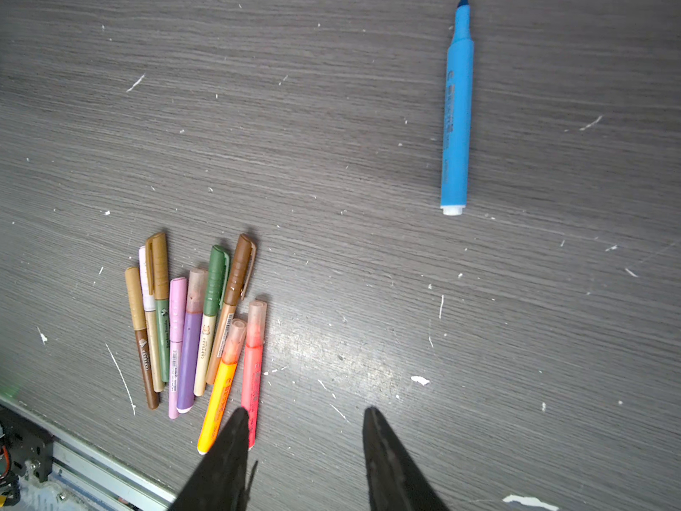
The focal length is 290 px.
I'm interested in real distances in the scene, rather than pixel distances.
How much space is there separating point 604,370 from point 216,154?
321 millimetres

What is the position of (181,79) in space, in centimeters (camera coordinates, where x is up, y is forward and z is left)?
(14.4, 23.9, 14.1)

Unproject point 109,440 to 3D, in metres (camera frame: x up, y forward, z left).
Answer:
(-0.203, 0.308, 0.272)

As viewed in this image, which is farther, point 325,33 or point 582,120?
point 325,33

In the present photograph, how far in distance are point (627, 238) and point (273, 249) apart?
237mm

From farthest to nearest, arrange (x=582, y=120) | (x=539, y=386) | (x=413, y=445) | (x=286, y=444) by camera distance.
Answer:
(x=286, y=444) > (x=413, y=445) > (x=539, y=386) > (x=582, y=120)

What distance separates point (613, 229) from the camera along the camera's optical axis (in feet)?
0.64

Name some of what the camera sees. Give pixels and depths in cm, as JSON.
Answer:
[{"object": "blue pen", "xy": [457, 124], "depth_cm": 19.0}]

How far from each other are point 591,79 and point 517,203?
7.5 cm

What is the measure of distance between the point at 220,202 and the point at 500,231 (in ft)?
0.72

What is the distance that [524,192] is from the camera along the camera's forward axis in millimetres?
199

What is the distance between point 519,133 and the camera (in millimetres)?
196

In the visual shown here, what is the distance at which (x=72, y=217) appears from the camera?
0.927 ft

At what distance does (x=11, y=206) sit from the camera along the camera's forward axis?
30.0 cm

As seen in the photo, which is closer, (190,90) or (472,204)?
(472,204)

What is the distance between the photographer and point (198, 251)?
0.26 metres

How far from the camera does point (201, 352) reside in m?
0.25

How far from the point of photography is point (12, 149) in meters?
0.29
